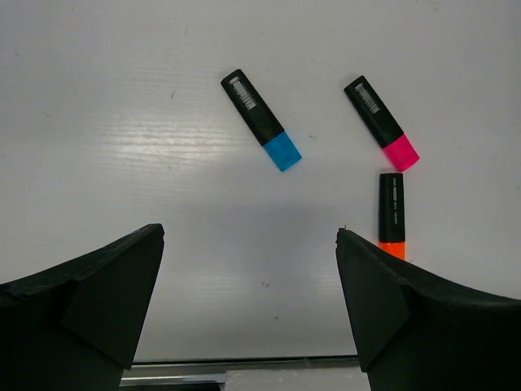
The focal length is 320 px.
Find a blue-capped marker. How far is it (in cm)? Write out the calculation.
Pixel: (266, 128)
Endpoints: (230, 74), (291, 165)
Size in the image = √((291 - 230)² + (165 - 74)²) = 110 px
Real size ≈ 10.2 cm
Distance = focal length · real size / size in the image = 320 · 10.2 / 110 = 29.7 cm
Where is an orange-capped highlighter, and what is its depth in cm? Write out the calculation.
Pixel: (391, 209)
Endpoints: (378, 216), (404, 216)
Size in the image = 404 - 378 = 26 px
Real size ≈ 2.6 cm
Distance = focal length · real size / size in the image = 320 · 2.6 / 26 = 32.0 cm
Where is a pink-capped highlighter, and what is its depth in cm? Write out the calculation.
Pixel: (384, 128)
Endpoints: (353, 81), (410, 166)
Size in the image = √((410 - 353)² + (166 - 81)²) = 102 px
Real size ≈ 10.3 cm
Distance = focal length · real size / size in the image = 320 · 10.3 / 102 = 32.3 cm
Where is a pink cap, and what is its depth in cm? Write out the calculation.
Pixel: (400, 152)
Endpoints: (391, 161), (412, 146)
Size in the image = √((412 - 391)² + (161 - 146)²) = 26 px
Real size ≈ 2.5 cm
Distance = focal length · real size / size in the image = 320 · 2.5 / 26 = 30.8 cm
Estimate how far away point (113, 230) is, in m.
0.312
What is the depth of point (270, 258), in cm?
33.4
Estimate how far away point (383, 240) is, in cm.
33.5
